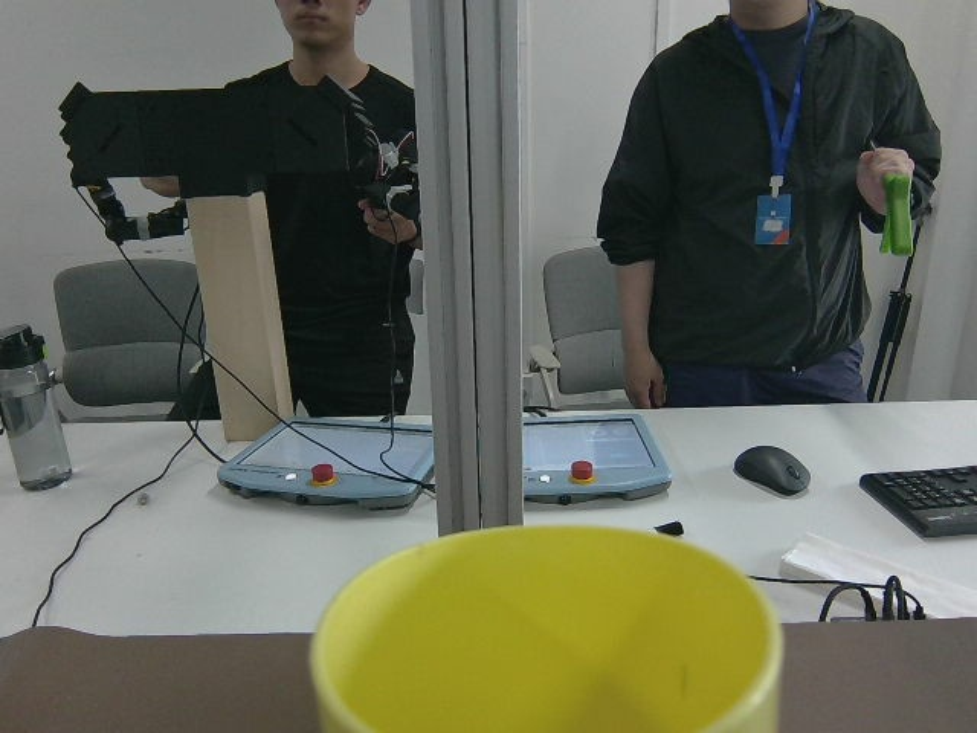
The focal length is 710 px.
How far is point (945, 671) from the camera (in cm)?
51.0
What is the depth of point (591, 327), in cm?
213.6
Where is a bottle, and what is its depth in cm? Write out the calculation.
Pixel: (32, 423)
Endpoints: (11, 328), (45, 488)
Size in the image = sqrt((45 - 11)^2 + (488 - 328)^2) = 164 px
Actual size: about 23.6 cm
Depth = focal length * actual size / size in the image = 710 * 23.6 / 164 = 102.2 cm
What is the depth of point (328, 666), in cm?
10.7
